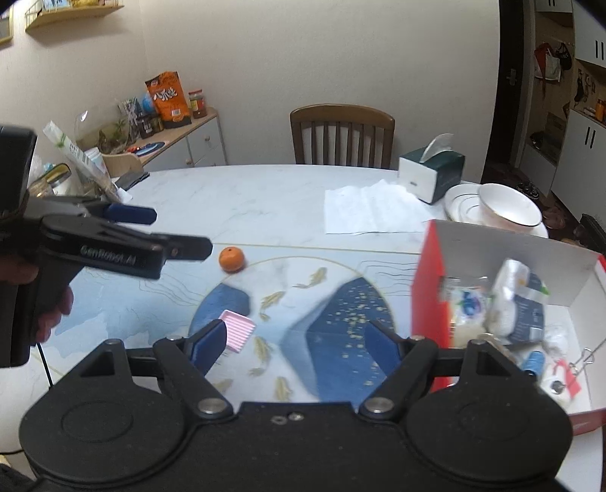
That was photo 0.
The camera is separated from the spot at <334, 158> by 49.4 in.
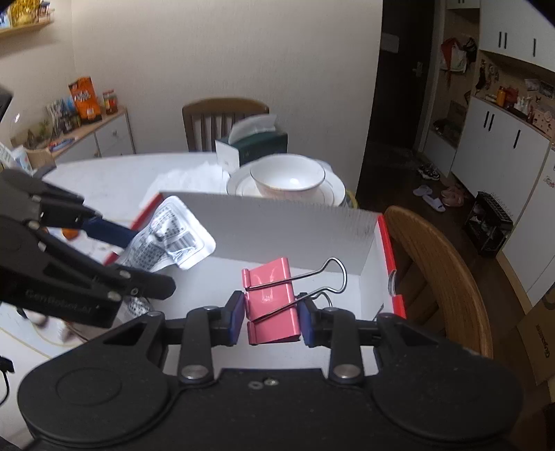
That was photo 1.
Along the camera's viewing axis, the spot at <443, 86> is 76.5 in out.
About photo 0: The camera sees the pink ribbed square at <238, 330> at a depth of 12.5 in.
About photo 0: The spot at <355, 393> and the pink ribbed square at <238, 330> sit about 5.9 in from each other.
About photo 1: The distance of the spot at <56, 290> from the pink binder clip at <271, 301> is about 4.3 in.
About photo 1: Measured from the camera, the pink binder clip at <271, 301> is 5.5 in away.
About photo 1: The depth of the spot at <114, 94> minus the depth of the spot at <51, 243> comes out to 37.9 in.
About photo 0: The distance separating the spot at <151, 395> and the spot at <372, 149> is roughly 48.3 in.
